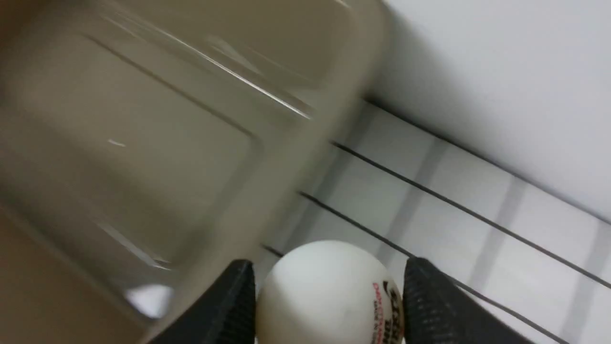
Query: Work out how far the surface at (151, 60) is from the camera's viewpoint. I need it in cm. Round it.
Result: ~32 cm
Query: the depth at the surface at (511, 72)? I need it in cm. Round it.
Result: ~20 cm
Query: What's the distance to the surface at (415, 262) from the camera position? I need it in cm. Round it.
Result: ~11 cm
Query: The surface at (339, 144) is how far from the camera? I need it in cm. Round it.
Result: ~28 cm
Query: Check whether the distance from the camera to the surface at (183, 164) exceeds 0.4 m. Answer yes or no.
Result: no
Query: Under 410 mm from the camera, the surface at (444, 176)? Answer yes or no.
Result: yes
